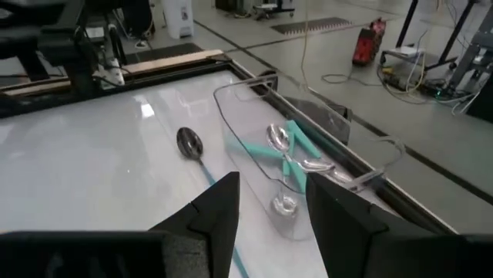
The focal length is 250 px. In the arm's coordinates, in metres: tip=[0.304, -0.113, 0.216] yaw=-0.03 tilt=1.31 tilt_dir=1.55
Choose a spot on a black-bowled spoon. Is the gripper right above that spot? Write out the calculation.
Black-bowled spoon: at (189, 142)
Where the gripper would land: below the image
Offset right in the image ≈ -0.120 m
Offset up in the image ≈ 0.280 m
Image right, in the arm's axes = (cos(yaw), sin(yaw)) = (cos(-0.03), sin(-0.03)) = (1.000, -0.030)
Image up, in the arm's axes = (-sin(yaw), cos(yaw)) = (0.030, 1.000)
Move = offset right · image right + offset up · image up = -0.120 · (1.000, -0.030) + 0.280 · (0.030, 1.000) = (-0.112, 0.284) m
Target = tip + move = (0.304, -0.113) + (-0.112, 0.284) = (0.192, 0.171) m
Length of the move = √((-0.112)² + 0.284²) = 0.305 m
Lined up (within 0.02 m)? 0.305 ≥ 0.02, so no
